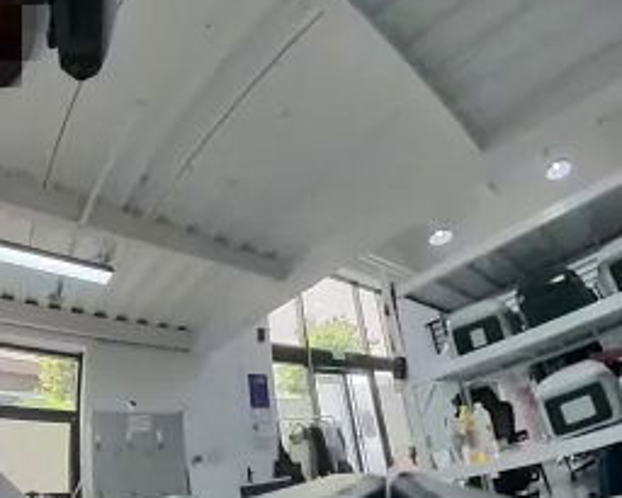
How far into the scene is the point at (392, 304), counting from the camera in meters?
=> Roughly 1.70 meters
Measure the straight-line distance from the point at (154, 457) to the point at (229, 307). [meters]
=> Roughly 1.70 meters
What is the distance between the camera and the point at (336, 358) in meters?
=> Roughly 6.02 meters
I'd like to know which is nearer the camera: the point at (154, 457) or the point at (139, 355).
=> The point at (154, 457)
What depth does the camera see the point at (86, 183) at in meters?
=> Roughly 2.31 meters
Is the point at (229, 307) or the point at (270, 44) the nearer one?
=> The point at (270, 44)
